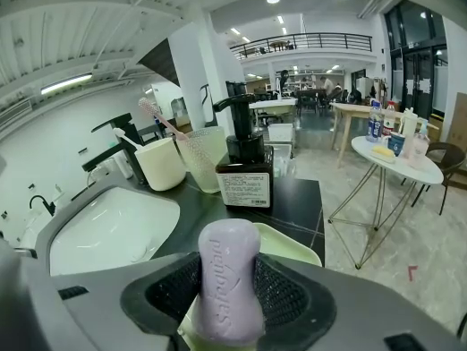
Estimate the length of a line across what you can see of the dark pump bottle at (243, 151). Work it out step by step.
Actual size: about 13.0 cm
Opposite edges: (241, 95), (246, 206)
Size in pixels = sqrt((246 - 241)^2 + (206 - 95)^2) = 111 px
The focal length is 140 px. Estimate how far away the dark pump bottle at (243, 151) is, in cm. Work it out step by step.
Distance from the camera = focal length * actual size / size in pixels = 140 * 13.0 / 111 = 16.4 cm
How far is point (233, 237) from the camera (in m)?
0.095
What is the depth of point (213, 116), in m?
2.776
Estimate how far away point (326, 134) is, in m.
1.821
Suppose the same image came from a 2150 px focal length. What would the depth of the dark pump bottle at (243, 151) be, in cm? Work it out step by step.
Distance from the camera = focal length * actual size / size in pixels = 2150 * 13.0 / 111 = 251.8 cm
